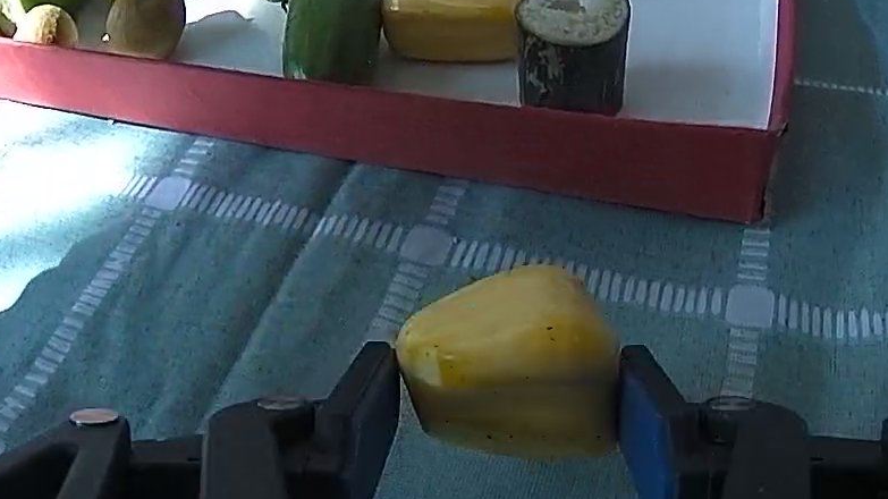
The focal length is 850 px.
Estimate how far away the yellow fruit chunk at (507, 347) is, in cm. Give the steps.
Real size ~ 2.9 cm
Opposite edges: (507, 271), (507, 454)
Size in the image = 454 - 271 = 183 px
Depth = focal length * real size / size in the image = 850 * 2.9 / 183 = 13.5 cm
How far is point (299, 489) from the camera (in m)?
0.09
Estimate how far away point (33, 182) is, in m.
0.26
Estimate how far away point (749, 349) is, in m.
0.21
